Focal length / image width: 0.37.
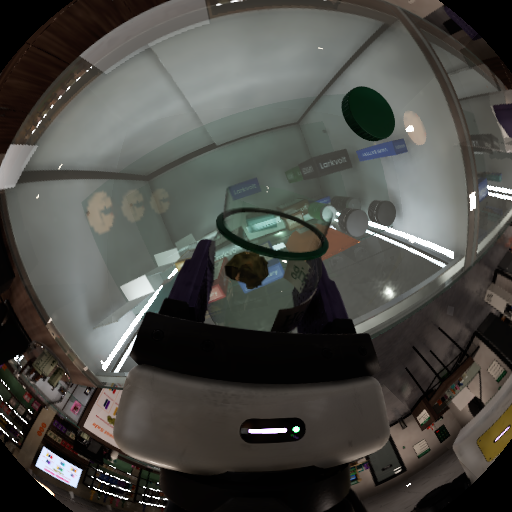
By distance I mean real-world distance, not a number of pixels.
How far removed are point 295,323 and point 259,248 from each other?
1.98 inches

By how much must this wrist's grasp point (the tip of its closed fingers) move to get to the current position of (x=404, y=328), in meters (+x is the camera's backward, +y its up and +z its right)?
(-1.472, -0.828, 1.713)

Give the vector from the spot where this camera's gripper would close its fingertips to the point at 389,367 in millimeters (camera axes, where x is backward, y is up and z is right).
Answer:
(-1723, -1544, 1859)

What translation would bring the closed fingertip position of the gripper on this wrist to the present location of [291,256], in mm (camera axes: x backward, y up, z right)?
(62, 9, 12)

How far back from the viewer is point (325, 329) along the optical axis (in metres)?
0.086

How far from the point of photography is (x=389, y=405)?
98.99 inches

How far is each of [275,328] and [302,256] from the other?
4.0cm

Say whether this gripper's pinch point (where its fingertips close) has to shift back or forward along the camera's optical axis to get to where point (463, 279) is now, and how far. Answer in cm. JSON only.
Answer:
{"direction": "forward", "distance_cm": 136.5}

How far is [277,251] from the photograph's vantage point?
2.76 inches

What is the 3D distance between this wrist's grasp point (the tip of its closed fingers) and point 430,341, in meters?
3.433

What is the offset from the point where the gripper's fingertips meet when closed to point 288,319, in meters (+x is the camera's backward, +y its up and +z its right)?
(0.044, -0.021, 0.014)

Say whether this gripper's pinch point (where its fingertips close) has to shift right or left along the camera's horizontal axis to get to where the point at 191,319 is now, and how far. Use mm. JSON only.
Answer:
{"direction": "left", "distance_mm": 31}

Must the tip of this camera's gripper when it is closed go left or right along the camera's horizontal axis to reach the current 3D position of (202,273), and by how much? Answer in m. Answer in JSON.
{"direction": "left", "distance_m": 0.028}

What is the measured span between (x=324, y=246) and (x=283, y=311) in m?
0.035

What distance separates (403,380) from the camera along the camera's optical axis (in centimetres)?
212.0

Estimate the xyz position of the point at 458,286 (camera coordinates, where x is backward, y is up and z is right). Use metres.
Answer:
(-1.522, -0.425, 2.819)

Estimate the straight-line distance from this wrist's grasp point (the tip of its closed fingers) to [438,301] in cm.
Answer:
275.2

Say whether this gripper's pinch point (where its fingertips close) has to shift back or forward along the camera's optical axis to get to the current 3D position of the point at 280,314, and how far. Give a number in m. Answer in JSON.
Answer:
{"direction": "back", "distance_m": 0.049}

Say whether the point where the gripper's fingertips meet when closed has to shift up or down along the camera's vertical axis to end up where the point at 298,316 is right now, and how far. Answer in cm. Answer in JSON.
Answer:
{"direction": "down", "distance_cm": 2.1}

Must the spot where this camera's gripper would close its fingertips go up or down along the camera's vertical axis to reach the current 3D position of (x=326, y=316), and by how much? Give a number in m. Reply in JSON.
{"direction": "down", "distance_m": 0.020}
